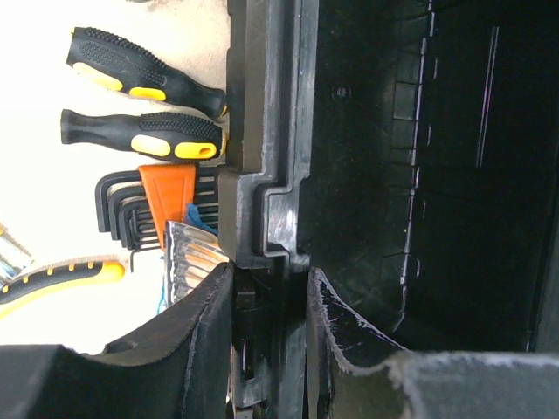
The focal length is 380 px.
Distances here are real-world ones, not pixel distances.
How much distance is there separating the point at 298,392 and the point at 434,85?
235 millimetres

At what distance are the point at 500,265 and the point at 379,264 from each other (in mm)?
85

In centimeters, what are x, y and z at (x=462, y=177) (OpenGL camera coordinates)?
(13.2, 2.3, -26.5)

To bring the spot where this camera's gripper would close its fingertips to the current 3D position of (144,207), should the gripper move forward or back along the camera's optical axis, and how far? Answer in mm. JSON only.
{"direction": "forward", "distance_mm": 64}

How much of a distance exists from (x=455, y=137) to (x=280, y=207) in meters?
0.198

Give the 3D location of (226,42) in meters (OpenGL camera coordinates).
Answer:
(-0.031, 0.100, -0.226)

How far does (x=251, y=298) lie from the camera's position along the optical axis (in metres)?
0.124

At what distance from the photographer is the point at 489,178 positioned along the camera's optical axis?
248 millimetres

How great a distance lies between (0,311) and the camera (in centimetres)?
19.5

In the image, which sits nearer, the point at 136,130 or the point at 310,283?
the point at 310,283

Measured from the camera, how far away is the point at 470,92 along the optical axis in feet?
0.823

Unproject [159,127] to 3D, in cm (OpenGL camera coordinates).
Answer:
(-6.2, 4.2, -19.6)

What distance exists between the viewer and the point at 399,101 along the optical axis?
0.279m

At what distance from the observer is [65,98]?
0.195 metres

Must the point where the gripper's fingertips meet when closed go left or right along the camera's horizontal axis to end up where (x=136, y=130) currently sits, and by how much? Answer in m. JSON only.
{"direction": "left", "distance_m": 0.069}

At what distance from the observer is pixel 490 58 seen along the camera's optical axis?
236 mm

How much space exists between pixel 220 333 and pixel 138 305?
0.535 feet

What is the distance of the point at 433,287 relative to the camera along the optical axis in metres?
0.280

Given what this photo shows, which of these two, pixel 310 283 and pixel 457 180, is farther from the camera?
pixel 457 180

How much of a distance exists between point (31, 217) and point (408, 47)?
26.7 centimetres

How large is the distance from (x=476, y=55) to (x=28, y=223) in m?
0.287

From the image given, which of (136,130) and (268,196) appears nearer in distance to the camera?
(268,196)

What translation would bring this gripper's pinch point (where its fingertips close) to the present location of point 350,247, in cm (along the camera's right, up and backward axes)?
(5.6, -0.3, -13.0)

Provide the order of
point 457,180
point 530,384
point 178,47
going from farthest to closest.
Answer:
point 457,180 → point 178,47 → point 530,384

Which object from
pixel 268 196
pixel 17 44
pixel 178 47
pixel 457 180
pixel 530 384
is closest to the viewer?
pixel 530 384

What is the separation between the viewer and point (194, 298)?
0.106 m

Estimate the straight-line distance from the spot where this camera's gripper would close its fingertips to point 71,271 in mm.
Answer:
117
